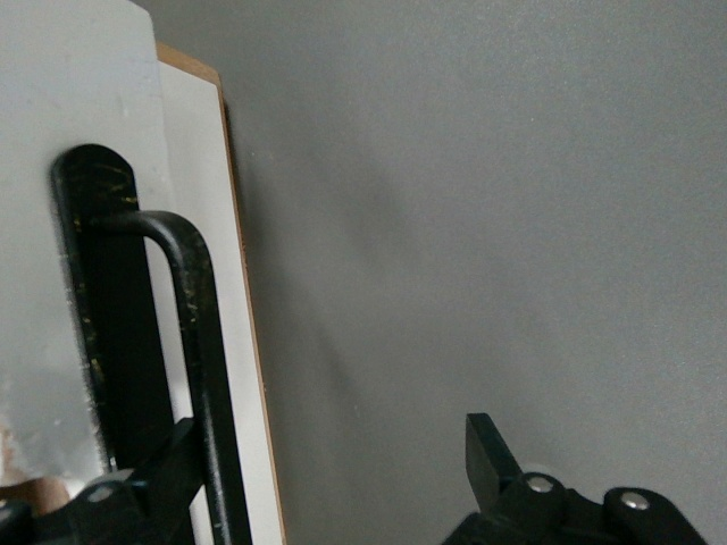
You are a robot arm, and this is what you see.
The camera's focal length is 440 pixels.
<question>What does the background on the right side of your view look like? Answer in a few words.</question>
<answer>A plain, smooth grey surface</answer>
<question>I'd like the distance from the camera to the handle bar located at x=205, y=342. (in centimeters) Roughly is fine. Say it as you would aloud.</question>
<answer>thirteen centimetres</answer>
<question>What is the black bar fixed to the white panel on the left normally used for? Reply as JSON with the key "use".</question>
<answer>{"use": "gripping to pull or push something open or closed"}</answer>
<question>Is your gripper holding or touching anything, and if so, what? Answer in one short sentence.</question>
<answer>Your left finger appears to be touching the lower part of the black handle, while your right finger isn't touching anything.</answer>
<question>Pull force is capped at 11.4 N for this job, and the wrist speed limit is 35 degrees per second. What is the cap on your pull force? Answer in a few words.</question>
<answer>11.4 N</answer>
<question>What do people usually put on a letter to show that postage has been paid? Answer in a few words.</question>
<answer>A postage stamp</answer>
